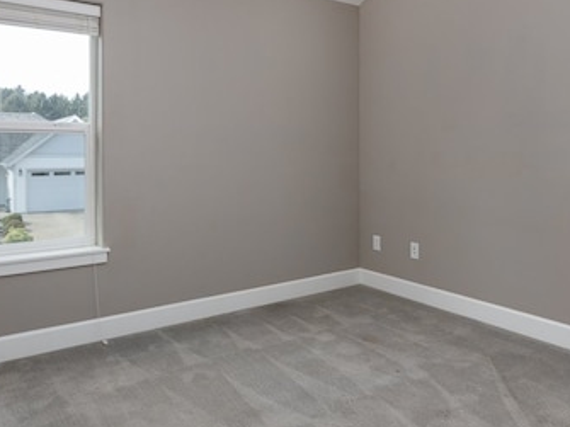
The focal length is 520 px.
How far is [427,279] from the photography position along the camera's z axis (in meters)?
3.93

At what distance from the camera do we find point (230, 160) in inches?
149

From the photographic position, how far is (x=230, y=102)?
12.2 ft

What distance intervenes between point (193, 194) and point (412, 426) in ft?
6.74

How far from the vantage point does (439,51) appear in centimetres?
364

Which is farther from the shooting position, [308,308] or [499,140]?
[308,308]

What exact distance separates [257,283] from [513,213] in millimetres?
1878

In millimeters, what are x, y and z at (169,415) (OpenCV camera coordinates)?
(-507, 884, 2440)

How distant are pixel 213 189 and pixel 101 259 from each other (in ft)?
2.88

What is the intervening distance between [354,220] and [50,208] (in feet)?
7.88

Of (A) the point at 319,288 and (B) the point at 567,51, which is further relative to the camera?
(A) the point at 319,288

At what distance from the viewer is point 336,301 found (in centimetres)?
408

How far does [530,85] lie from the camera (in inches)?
123

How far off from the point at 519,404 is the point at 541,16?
2.18 metres

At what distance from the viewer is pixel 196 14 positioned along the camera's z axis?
11.4 feet

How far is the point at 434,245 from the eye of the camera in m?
3.86

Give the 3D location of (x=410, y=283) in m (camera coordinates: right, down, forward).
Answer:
(0.97, 0.53, 4.07)

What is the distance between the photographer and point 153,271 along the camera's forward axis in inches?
139

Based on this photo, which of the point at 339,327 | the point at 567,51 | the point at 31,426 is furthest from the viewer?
the point at 339,327

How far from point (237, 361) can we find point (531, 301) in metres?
1.83

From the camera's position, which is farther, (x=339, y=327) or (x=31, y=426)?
(x=339, y=327)

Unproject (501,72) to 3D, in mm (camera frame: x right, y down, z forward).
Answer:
(1404, -919, 3268)

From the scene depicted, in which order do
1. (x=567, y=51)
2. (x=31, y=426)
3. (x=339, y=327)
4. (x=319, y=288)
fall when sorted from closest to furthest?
(x=31, y=426), (x=567, y=51), (x=339, y=327), (x=319, y=288)
